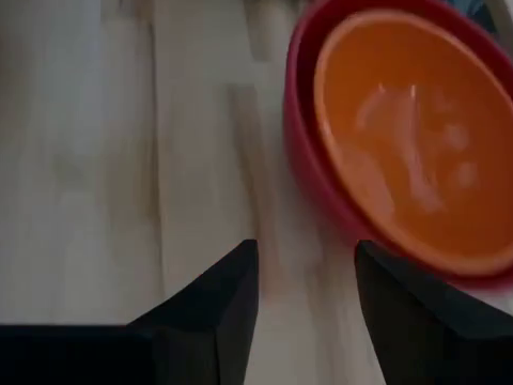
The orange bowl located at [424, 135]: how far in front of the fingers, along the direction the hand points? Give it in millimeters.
About 238mm
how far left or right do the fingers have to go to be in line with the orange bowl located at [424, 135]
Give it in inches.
5.4in right
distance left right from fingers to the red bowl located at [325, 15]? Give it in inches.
1.2in right
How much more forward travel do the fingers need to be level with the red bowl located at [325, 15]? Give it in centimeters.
About 20.1cm
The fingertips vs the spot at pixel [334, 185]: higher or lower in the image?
Lower
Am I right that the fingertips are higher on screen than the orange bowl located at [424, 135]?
No
